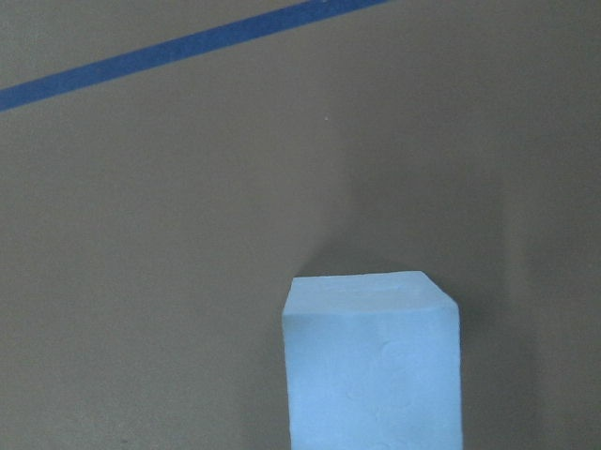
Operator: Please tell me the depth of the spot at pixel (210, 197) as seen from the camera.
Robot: I'd estimate 8.5 inches.
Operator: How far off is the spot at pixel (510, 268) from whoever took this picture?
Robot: About 8.2 inches from the camera.
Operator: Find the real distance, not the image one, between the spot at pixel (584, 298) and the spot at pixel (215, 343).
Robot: That's roughly 7.1 inches.
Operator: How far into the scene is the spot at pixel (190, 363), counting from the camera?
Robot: About 8.9 inches.
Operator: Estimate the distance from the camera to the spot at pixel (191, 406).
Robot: Roughly 9.0 inches from the viewpoint.
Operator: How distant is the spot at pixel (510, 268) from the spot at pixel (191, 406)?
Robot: Roughly 6.9 inches.
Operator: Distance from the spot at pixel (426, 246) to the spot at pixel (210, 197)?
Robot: I get 4.3 inches.
